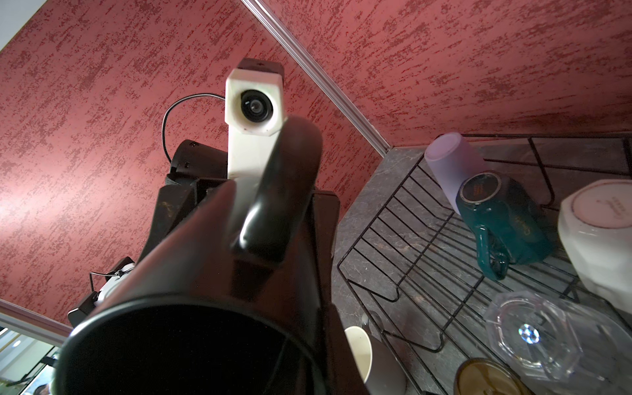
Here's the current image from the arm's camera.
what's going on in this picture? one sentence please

a robot gripper is holding a big dark mug up close to the camera, with a black wire rack of upside-down cups on a grey surface and reddish patterned walls behind it.

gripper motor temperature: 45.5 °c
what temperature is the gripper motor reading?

the gripper motor is reading 45.5 °c.

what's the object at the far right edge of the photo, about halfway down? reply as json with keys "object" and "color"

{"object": "upside-down cup or bowl", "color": "white"}

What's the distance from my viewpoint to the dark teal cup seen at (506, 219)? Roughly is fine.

around 27 cm

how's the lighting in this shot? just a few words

fairly bright, with a glare on the left wall

